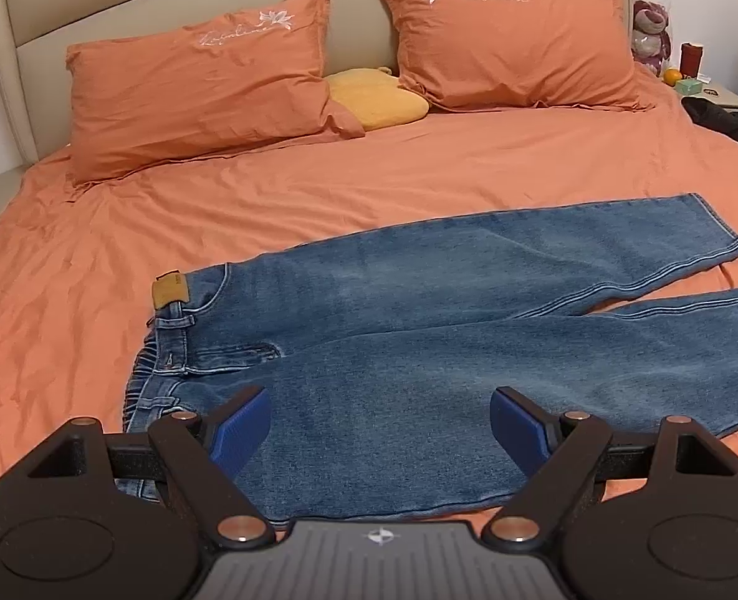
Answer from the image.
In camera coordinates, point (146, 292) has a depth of 59 cm.
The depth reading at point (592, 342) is 47 cm.
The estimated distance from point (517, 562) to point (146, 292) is 63 cm.
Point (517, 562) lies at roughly 5 cm from the camera.
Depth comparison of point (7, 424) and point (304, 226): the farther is point (304, 226).
